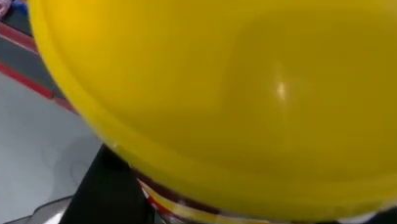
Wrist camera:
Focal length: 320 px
**Question:** Along the viewing direction, how far away is pixel (29, 122) (metres)? Round it.
**Answer:** The distance from the camera to pixel (29, 122) is 1.3 meters.

**Question:** How far away from the viewer does pixel (29, 75) sit (metres)? Round it.
**Answer:** The distance between the lens and pixel (29, 75) is 1.2 meters.

**Question:** How far back from the lens is pixel (1, 215) (metres)? Round it.
**Answer:** In camera coordinates, pixel (1, 215) has a depth of 1.2 meters.

**Question:** please estimate depth for pixel (0, 9)
Measure in metres. Round it.
**Answer:** The camera is separated from pixel (0, 9) by 0.8 meters.

